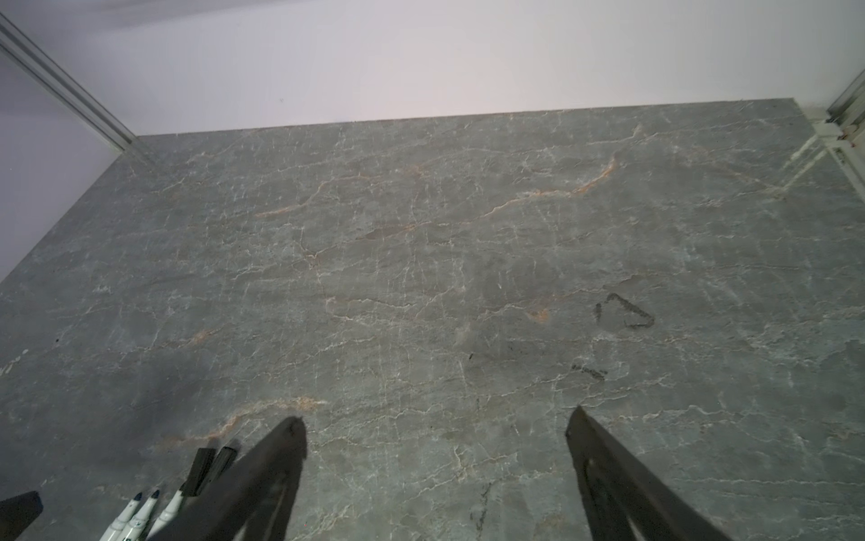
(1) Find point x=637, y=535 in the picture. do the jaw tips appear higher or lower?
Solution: The jaw tips are higher in the picture.
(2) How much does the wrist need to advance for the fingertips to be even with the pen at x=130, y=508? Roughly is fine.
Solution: Around 9 cm forward.
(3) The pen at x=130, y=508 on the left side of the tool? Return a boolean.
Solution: true
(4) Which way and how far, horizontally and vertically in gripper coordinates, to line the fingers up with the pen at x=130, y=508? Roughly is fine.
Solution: Move the gripper 27 cm left and 21 cm down.
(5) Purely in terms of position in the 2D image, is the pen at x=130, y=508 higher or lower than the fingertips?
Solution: In the 2D image, the pen at x=130, y=508 appears lower than the fingertips.
